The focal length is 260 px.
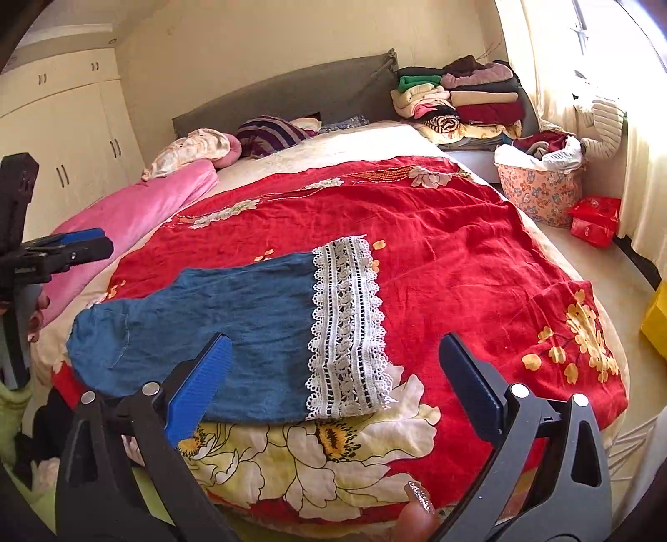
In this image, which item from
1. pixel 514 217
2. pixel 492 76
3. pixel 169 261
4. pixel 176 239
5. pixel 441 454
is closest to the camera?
pixel 441 454

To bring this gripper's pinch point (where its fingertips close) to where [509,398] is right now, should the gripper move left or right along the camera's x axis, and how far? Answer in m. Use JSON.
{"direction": "right", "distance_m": 0.054}

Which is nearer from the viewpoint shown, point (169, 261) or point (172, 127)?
point (169, 261)

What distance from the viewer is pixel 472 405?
0.07m

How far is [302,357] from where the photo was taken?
0.717 ft

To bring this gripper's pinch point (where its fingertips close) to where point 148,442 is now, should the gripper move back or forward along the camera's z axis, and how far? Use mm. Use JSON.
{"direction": "back", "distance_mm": 88}

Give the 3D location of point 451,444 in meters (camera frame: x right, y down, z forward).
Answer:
(0.078, 0.118, 0.127)

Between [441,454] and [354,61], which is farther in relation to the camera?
[354,61]

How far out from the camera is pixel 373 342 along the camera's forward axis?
0.19 meters

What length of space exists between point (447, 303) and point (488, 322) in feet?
0.15

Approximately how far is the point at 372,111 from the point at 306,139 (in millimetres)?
660

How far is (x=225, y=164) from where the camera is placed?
1.48 metres

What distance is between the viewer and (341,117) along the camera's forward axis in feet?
6.00

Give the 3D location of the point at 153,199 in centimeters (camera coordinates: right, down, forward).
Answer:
(-70.7, -26.2, 80.6)

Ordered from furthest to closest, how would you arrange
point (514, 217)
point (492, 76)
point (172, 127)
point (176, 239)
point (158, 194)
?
1. point (172, 127)
2. point (492, 76)
3. point (158, 194)
4. point (176, 239)
5. point (514, 217)

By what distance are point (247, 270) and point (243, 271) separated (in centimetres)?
1.0

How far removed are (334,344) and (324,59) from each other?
95.22 inches

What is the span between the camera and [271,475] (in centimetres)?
14.7

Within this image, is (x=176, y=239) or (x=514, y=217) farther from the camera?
(x=176, y=239)

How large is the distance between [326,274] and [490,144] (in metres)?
1.60

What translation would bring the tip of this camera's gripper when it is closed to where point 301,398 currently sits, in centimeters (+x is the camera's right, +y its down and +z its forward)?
(-2.6, 6.9, 5.5)

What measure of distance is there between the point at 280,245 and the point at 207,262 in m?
0.14

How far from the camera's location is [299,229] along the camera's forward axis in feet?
1.47

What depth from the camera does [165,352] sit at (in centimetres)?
24.9

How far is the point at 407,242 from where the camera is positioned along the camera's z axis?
325mm

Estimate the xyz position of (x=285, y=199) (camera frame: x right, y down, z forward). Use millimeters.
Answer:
(-107, -150, 561)

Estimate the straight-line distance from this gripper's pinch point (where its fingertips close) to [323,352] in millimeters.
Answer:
89
